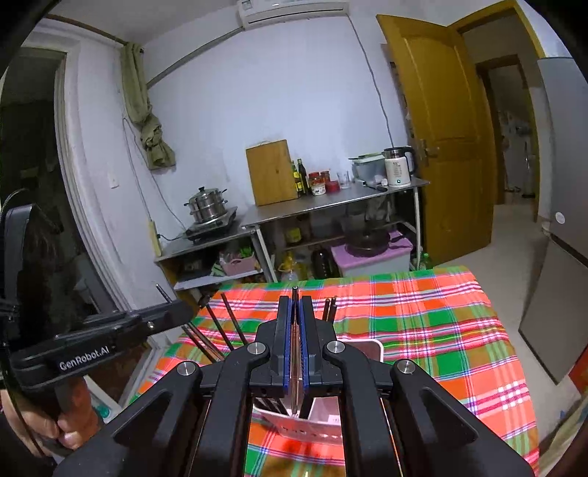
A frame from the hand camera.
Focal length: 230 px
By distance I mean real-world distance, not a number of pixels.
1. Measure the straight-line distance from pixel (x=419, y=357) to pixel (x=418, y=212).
It's about 121.6 cm.
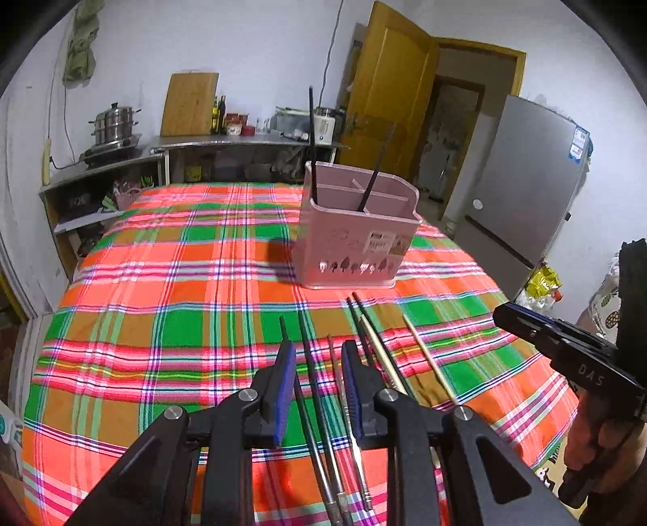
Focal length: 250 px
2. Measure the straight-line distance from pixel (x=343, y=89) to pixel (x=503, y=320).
It's about 209.0 cm.
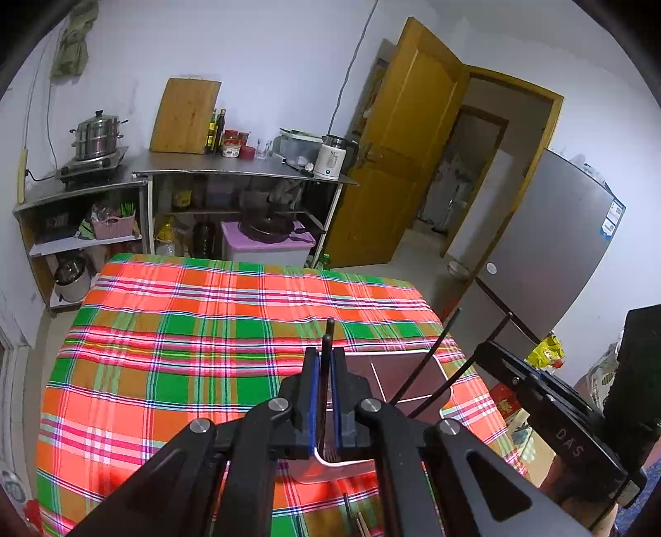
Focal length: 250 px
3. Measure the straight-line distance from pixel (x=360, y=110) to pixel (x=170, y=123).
It's about 126.2 cm.
